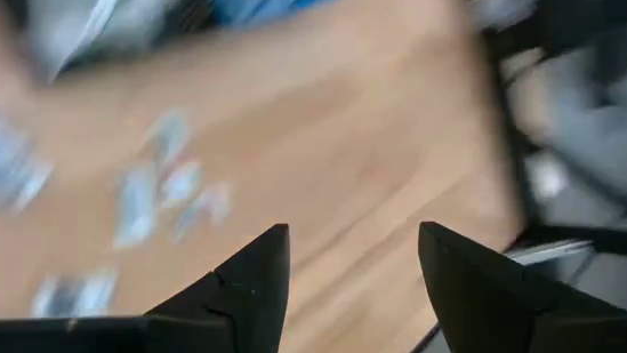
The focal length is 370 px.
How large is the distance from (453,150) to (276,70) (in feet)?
1.081

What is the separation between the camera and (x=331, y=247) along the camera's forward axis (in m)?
0.457

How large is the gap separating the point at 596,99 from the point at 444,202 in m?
0.501

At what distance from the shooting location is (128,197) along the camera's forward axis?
0.329 m

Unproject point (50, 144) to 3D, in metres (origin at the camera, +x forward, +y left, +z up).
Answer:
(0.297, 0.211, 0.026)

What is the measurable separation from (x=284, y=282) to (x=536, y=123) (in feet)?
2.528

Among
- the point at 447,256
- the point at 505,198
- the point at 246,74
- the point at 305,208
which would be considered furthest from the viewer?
the point at 505,198

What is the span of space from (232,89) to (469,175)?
16.75 inches

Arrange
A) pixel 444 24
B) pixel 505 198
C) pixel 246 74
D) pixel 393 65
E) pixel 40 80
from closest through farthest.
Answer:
pixel 40 80 < pixel 246 74 < pixel 393 65 < pixel 444 24 < pixel 505 198

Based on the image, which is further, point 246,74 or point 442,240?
point 246,74

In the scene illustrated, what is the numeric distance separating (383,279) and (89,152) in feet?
1.253

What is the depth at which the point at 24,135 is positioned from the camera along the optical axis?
287 mm

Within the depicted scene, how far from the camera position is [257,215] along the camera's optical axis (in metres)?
0.400

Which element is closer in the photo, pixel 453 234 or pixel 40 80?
pixel 453 234

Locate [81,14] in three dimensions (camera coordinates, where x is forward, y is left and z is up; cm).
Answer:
(27.9, 17.7, 12.4)

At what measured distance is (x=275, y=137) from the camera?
0.410m

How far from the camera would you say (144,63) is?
33.3cm

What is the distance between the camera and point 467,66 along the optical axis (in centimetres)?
60.4

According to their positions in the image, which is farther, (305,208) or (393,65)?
(393,65)

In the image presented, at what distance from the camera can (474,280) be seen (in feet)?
0.244

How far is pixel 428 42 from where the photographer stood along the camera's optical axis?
1.801 ft

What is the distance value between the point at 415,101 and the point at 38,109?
0.444 m

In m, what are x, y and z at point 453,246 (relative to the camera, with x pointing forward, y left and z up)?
(0.086, -0.033, -0.016)
